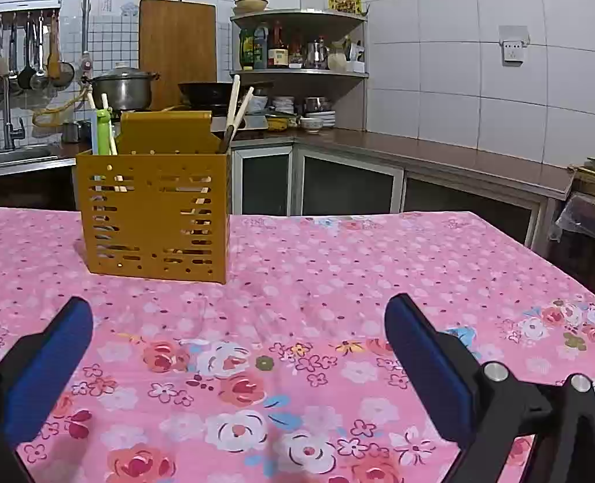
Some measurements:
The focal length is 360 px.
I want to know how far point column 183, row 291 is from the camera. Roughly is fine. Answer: 33 centimeters
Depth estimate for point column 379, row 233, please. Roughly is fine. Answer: 51 centimeters
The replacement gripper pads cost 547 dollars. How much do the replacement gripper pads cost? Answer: 547 dollars
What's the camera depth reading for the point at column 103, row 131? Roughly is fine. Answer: 33 centimeters
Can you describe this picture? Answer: A kitchen is seen from behind two dark gripper fingers, with a mustard-colored utensil holder on a pink floral tablecloth and counters, cookware and shelves in the background.
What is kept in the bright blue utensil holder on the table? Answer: The holder is mustard yellow, not blue; it has utensils in it.
